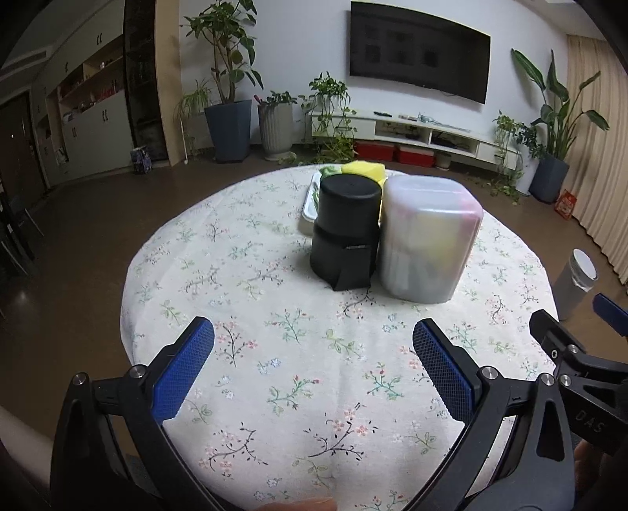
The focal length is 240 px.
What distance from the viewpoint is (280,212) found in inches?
16.35

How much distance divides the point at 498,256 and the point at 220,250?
0.459m

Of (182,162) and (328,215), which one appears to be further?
(182,162)

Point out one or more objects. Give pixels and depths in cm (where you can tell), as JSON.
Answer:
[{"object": "black cylindrical container", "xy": [346, 229], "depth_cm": 25.2}, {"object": "translucent lidded bin", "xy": [428, 239], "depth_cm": 21.9}, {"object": "white tray", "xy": [308, 204], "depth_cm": 37.8}, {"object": "green cloth", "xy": [328, 170]}, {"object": "grey bin", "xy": [575, 282]}, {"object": "yellow sponge", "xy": [363, 170]}]

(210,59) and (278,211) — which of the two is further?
(210,59)

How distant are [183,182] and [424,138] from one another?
203.9cm

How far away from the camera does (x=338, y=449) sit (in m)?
0.147

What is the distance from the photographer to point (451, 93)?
61.86 inches

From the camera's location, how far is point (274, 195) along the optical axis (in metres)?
0.464

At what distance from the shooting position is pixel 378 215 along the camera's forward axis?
0.837ft

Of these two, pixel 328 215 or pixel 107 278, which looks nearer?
pixel 328 215

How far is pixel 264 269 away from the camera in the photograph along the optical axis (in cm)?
30.8

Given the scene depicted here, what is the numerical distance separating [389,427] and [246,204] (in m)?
0.413

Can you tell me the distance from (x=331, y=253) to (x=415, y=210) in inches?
4.15

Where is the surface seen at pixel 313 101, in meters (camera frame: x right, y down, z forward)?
(0.010, -1.202, 1.684)

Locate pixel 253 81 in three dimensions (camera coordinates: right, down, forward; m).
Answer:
(-0.489, -1.410, 1.613)

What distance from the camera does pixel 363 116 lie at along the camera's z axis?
1.644 meters

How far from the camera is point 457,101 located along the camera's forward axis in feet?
5.358
